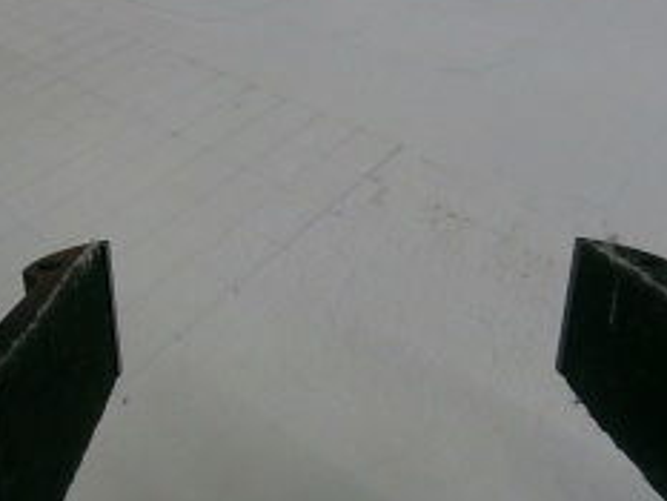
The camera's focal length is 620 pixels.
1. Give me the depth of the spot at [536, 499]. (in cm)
14.5 centimeters
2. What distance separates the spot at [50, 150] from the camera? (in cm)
24.0 centimeters
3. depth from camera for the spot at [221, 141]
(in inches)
9.7 inches
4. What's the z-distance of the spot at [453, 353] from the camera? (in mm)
174 millimeters
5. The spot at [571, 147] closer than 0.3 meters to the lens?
yes
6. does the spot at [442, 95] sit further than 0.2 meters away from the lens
yes
